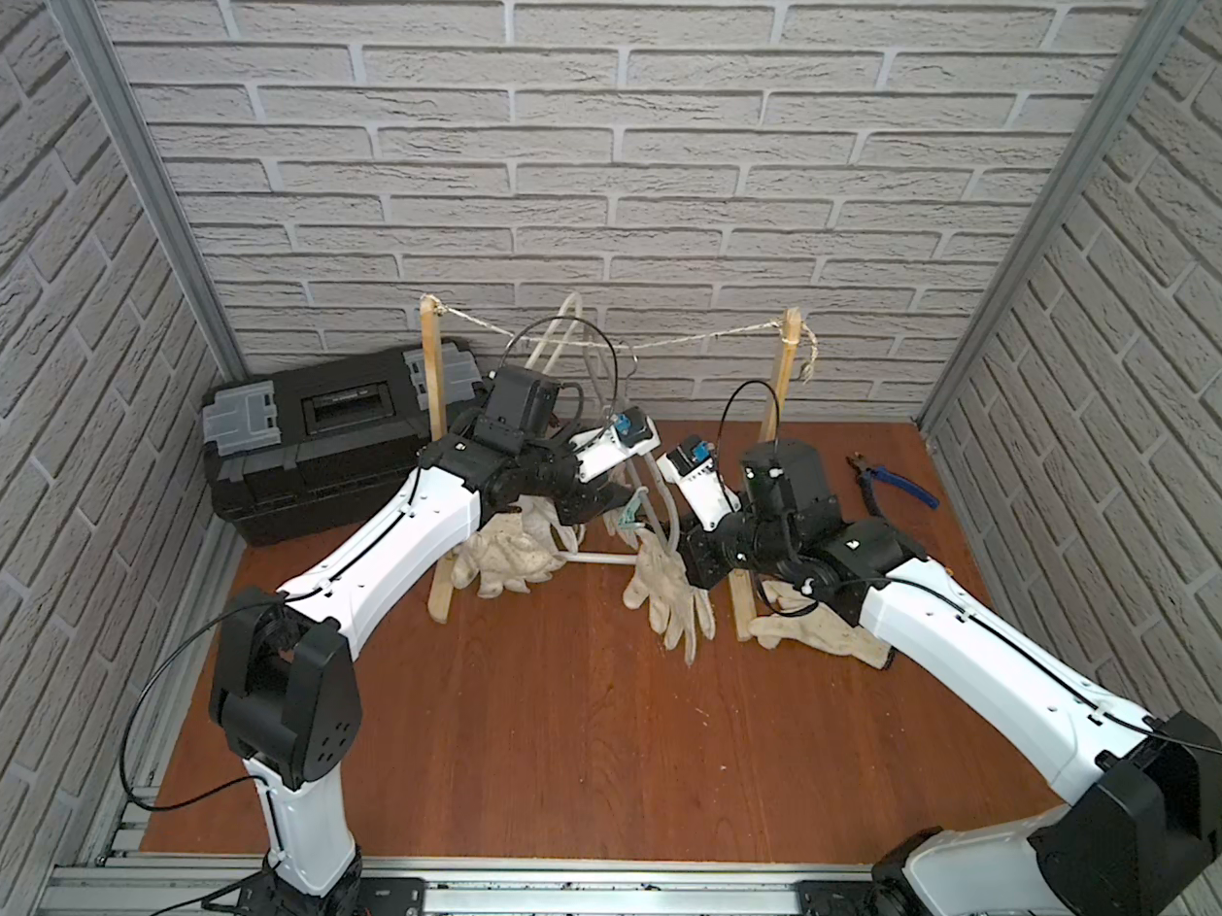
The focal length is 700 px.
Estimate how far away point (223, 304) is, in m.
1.086
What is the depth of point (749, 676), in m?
0.933
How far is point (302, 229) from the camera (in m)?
1.000
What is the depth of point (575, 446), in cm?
75.0
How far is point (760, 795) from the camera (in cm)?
84.1
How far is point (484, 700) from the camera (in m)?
0.912
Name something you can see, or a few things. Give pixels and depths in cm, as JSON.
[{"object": "blue handled pliers", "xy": [866, 476], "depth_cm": 113.9}, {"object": "black plastic toolbox", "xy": [306, 457], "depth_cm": 95.0}]
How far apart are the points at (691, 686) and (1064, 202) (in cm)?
80.1
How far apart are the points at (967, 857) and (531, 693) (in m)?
0.508
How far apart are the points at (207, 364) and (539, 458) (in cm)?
68.6
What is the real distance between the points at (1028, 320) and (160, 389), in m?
1.241
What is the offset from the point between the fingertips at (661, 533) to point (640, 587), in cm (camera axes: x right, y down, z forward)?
-1.1, 7.7, 11.6
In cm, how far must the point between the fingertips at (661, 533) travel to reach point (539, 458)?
18.4
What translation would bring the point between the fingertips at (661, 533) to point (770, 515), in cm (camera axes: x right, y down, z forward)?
7.1, -2.8, -17.8
